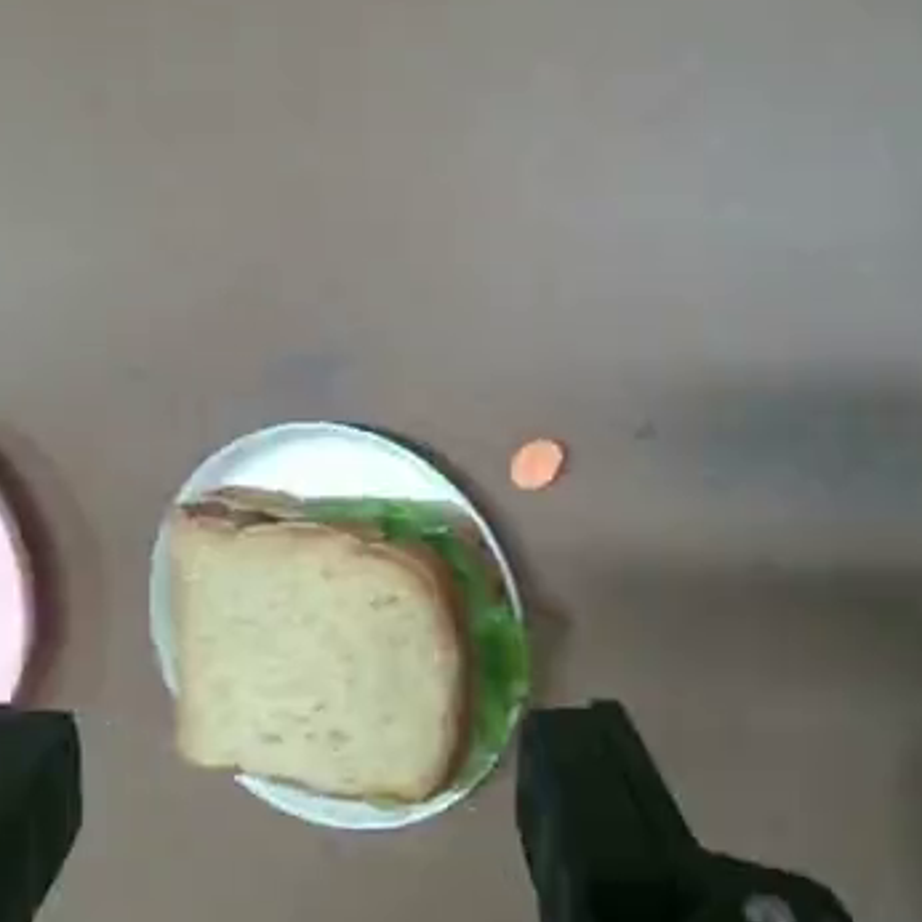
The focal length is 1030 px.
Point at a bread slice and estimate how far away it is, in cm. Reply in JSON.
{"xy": [323, 670], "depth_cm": 40.7}
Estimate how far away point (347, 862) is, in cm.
48.8
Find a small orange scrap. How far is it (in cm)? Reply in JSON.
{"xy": [536, 462], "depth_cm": 42.6}
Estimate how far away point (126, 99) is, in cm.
49.9
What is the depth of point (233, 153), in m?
0.477
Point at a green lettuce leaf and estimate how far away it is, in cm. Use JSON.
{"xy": [425, 523], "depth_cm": 42.9}
